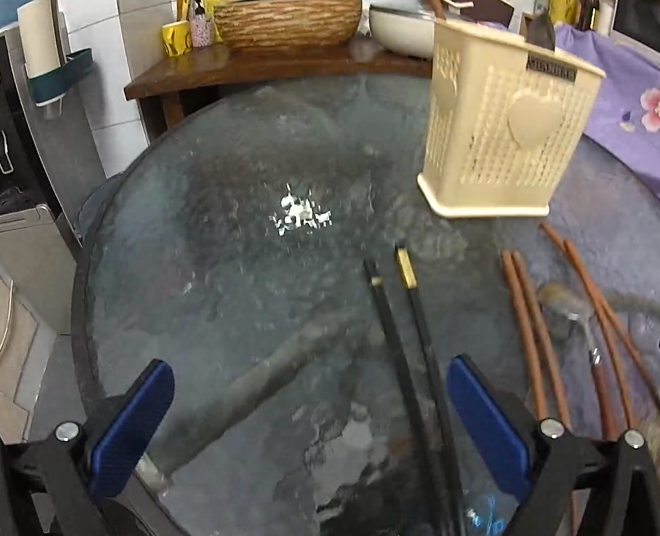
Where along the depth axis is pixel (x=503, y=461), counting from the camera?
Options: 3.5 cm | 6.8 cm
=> 6.8 cm
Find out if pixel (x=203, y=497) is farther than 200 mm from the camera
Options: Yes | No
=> No
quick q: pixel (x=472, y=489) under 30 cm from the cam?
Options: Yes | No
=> Yes
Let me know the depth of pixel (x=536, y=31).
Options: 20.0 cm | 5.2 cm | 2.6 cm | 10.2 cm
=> 20.0 cm
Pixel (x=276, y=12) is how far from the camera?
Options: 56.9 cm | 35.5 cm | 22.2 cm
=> 56.9 cm
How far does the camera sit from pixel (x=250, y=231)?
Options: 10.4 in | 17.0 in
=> 10.4 in
